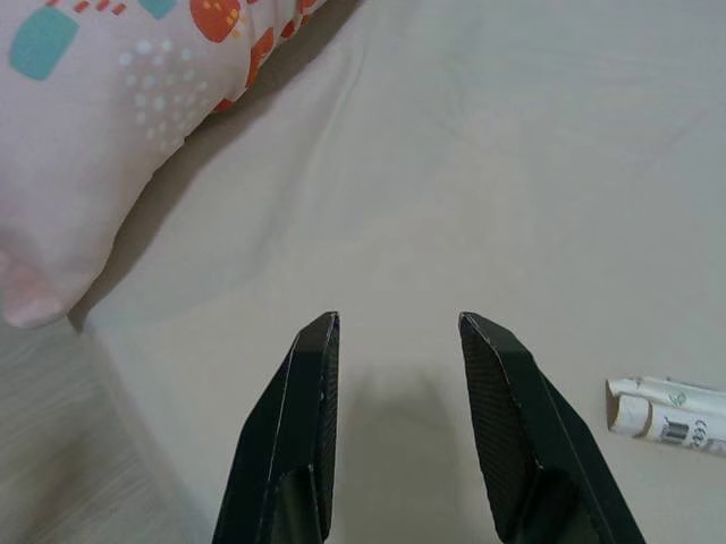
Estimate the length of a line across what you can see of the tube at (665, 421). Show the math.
Actual size ≈ 3.1 cm
Edges: (661, 443), (673, 381)
Size in the image = √((673 - 661)² + (443 - 381)²) = 63 px
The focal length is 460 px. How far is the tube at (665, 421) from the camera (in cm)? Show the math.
Distance = focal length × actual size / size in the image = 460 × 3.1 / 63 = 22.6 cm
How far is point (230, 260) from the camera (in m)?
0.298
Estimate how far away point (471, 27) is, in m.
0.441
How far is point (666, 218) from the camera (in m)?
0.307
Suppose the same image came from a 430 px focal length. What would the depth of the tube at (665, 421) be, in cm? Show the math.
Distance = focal length × actual size / size in the image = 430 × 3.1 / 63 = 21.2 cm
